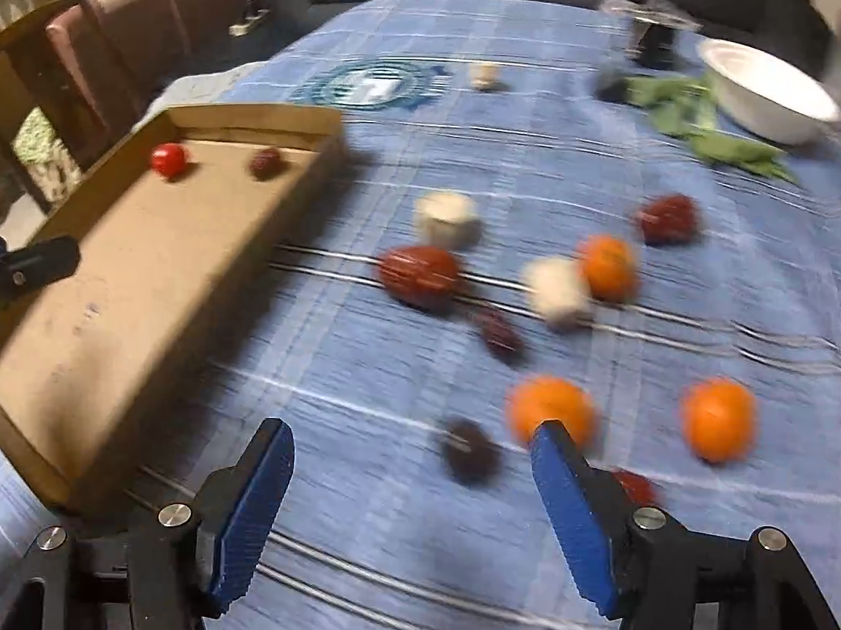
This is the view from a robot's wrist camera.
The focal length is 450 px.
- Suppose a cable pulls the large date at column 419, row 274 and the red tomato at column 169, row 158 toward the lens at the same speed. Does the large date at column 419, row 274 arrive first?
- Yes.
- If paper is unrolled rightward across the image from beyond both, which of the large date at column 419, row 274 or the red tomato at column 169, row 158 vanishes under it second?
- The large date.
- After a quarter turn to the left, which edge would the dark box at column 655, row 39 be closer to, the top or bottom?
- Top.
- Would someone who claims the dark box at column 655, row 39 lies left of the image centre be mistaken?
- Yes.
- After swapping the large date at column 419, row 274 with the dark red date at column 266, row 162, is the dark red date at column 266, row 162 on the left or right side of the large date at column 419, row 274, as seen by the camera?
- Right.
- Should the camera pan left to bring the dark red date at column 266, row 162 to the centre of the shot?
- Yes.
